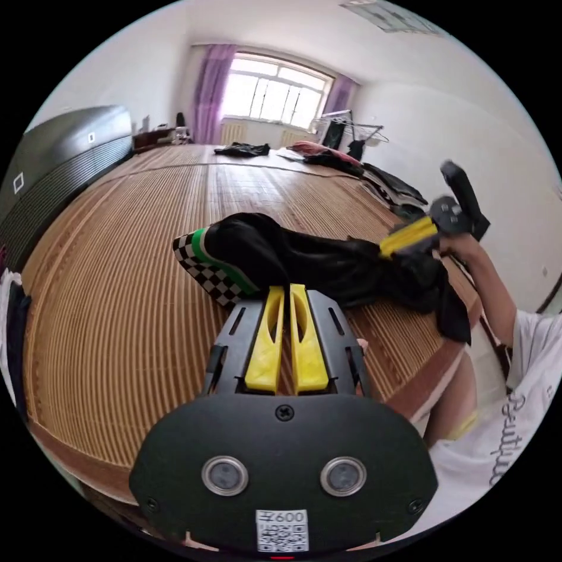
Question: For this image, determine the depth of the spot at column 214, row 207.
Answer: 400 millimeters

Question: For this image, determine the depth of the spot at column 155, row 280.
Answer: 228 millimeters

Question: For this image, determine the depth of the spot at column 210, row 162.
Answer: 668 millimeters

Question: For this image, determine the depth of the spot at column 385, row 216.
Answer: 643 millimeters

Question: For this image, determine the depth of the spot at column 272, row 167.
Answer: 755 millimeters

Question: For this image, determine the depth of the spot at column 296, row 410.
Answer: 46 millimeters

